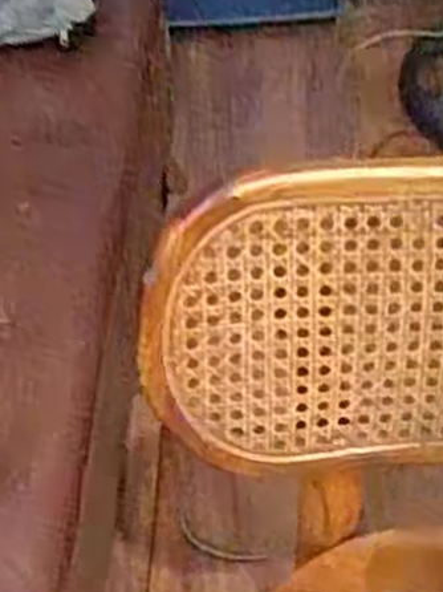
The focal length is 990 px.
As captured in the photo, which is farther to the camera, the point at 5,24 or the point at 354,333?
the point at 5,24

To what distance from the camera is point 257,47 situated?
208.2cm

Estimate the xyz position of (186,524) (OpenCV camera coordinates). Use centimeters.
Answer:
(-5.0, 31.4, 134.7)

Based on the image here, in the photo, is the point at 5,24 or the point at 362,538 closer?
the point at 362,538

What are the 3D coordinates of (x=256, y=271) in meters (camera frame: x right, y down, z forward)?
(0.024, -0.015, 0.678)

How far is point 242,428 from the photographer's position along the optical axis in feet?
2.385

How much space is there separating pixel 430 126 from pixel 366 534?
1141mm

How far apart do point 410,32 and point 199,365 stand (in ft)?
5.109

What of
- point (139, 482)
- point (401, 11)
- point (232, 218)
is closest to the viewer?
point (232, 218)

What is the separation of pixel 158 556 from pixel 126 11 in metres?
0.971

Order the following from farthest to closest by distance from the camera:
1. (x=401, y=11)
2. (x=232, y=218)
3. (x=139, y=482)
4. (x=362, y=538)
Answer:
(x=401, y=11) > (x=139, y=482) > (x=362, y=538) > (x=232, y=218)

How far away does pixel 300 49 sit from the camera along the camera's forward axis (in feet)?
6.987

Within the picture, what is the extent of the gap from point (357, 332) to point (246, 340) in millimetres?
79

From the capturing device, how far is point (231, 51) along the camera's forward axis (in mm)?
2054

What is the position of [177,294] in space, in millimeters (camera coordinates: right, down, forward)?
(-29, 0, 680)

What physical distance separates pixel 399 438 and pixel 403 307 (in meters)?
0.112

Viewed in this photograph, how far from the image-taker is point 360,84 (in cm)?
218.6

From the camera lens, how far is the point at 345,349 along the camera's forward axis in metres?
0.706

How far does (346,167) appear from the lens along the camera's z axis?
25.84 inches

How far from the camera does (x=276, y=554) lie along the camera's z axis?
1354 mm

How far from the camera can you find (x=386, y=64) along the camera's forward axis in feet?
7.079

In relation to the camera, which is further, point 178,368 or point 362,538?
point 362,538

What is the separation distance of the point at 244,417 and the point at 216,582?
672 millimetres
